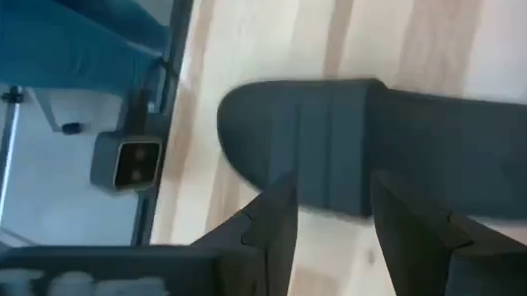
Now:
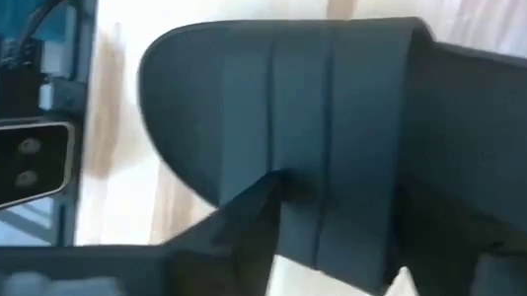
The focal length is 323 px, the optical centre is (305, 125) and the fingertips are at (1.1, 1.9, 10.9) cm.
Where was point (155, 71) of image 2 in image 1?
[229, 109]
